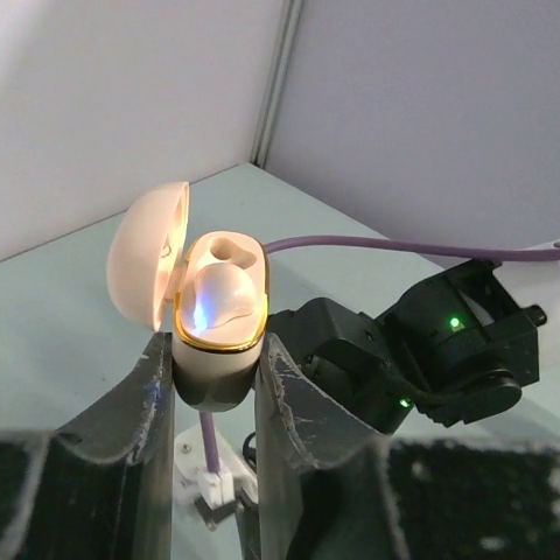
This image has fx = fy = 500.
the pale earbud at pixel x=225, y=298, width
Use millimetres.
15 mm
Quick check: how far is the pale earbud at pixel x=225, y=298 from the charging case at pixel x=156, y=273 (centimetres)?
1.7 cm
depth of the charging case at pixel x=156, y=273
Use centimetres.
11.2 cm
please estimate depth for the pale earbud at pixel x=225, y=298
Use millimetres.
118 mm
